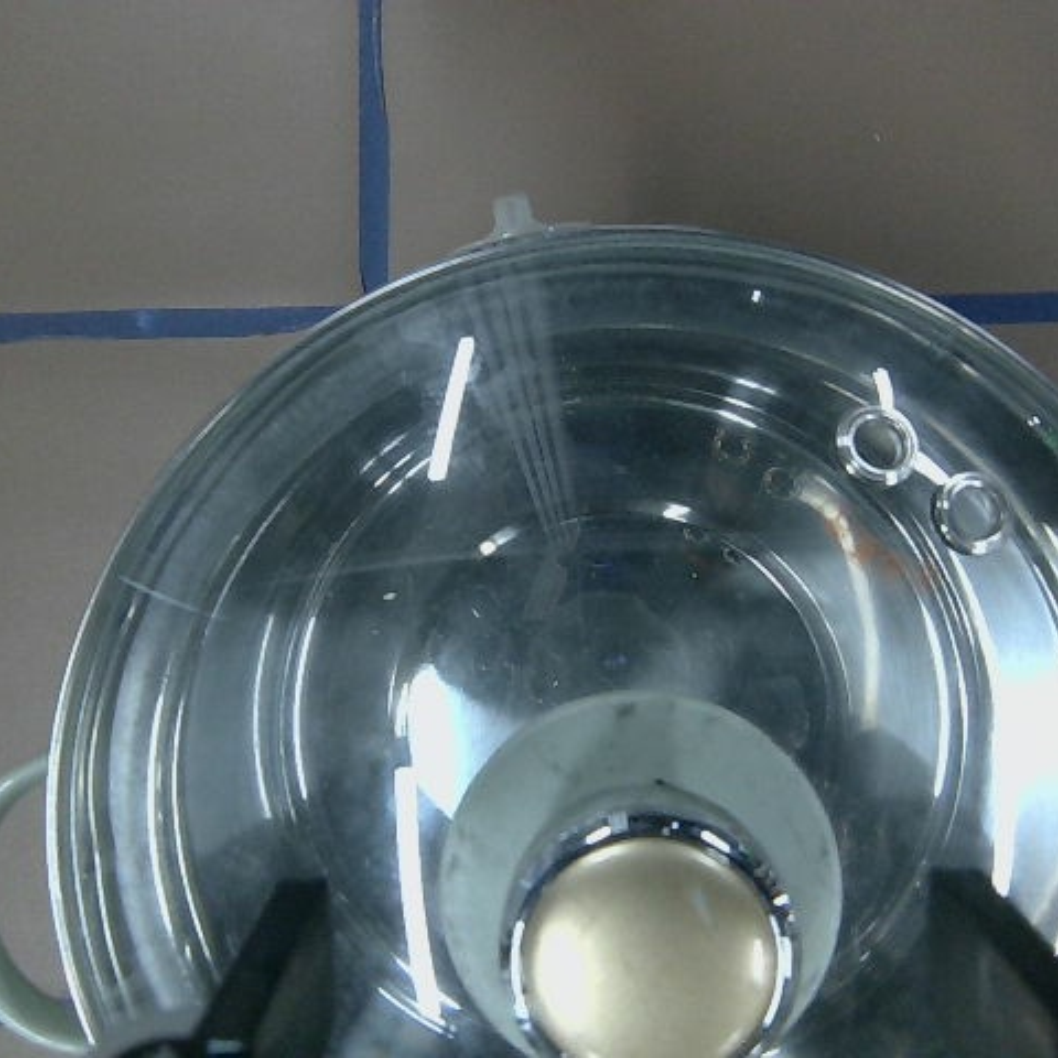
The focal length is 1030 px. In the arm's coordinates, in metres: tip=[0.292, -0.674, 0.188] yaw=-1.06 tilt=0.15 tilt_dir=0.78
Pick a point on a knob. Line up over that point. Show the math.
Knob: at (649, 937)
Spot straight below the gripper: (622, 898)
Offset right in the picture ≈ 0.004 m
Offset up in the picture ≈ -0.002 m
Picture right, in the arm's axes = (cos(yaw), sin(yaw)) = (cos(-1.06), sin(-1.06)) = (0.489, -0.872)
Picture up, in the arm's axes = (-sin(yaw), cos(yaw)) = (0.872, 0.489)
Move = offset right * picture right + offset up * picture up = 0.004 * (0.489, -0.872) + (-0.002) * (0.872, 0.489) = (0.000, -0.004) m
Target = tip + move = (0.292, -0.674) + (0.000, -0.004) = (0.292, -0.678) m
Distance to move = sqrt(0.000^2 + (-0.004)^2) = 0.004 m
Lined up before moving (within 0.02 m)? 0.004 < 0.02, so yes
